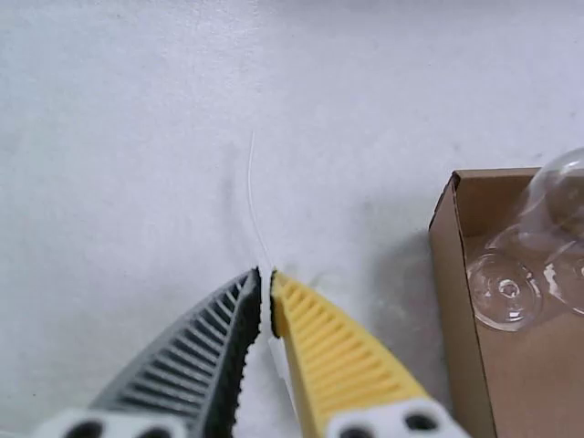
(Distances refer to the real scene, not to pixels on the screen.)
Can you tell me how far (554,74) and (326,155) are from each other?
0.157m

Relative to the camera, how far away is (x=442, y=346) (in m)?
0.185

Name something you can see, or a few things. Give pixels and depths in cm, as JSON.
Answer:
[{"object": "box wall", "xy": [454, 274], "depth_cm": 17.3}]

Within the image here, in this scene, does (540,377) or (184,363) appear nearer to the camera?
(184,363)

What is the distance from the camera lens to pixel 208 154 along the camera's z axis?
235mm

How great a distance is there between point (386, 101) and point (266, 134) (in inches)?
2.98

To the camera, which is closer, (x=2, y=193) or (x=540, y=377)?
(x=540, y=377)

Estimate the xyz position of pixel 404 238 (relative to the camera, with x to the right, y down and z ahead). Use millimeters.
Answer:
(56, 9, 208)

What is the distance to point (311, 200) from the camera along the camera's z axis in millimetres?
220

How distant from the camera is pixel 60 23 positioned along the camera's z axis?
0.948 ft

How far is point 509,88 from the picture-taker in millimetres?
253

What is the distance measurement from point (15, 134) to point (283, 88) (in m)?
0.162

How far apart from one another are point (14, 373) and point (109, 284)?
0.054m

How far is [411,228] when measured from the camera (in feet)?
0.692

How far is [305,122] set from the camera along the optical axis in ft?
0.802

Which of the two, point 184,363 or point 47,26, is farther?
point 47,26

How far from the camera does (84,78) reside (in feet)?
0.870

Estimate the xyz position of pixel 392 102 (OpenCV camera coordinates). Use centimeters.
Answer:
(6.0, -7.1, 25.0)
